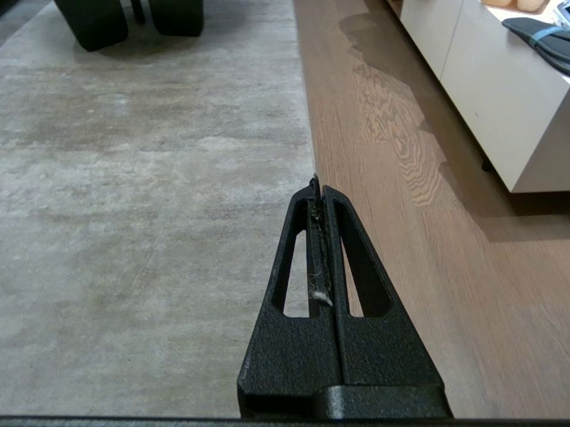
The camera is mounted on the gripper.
Camera distance of the point at (119, 290) (centimeters)? Just the number.
90
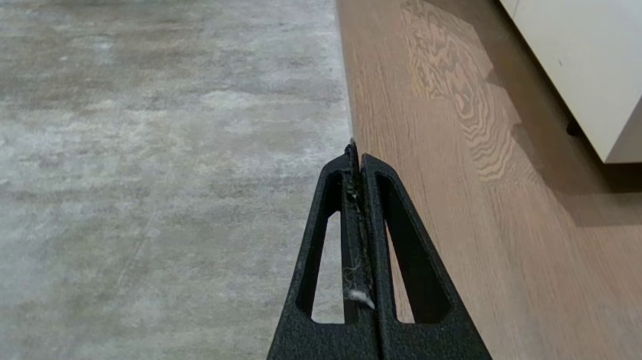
Camera distance of the point at (465, 100) (centimeters)? Just the number.
130
